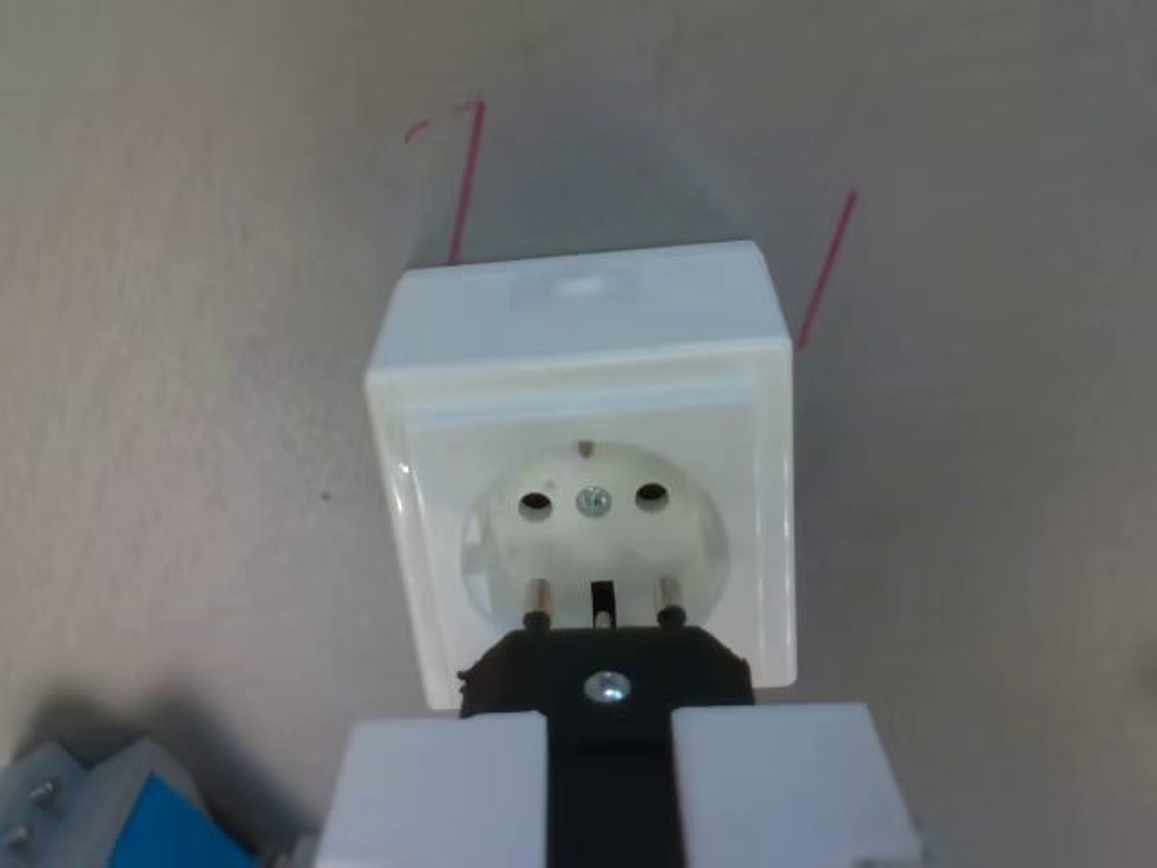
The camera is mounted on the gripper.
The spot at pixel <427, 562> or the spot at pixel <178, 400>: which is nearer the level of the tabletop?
The spot at pixel <178, 400> is lower.
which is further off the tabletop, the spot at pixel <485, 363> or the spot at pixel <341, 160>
The spot at pixel <485, 363> is higher.
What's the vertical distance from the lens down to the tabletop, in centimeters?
It's 19.1 centimetres up.
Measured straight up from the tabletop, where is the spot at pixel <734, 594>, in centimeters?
Its height is 5.1 centimetres.
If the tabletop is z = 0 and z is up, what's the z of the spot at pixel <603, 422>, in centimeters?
It's 5.1 centimetres up.
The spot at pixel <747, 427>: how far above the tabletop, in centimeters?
It's 5.0 centimetres up.
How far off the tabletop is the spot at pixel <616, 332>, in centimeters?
Its height is 4.0 centimetres.
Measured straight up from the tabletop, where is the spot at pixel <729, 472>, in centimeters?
Its height is 5.0 centimetres.
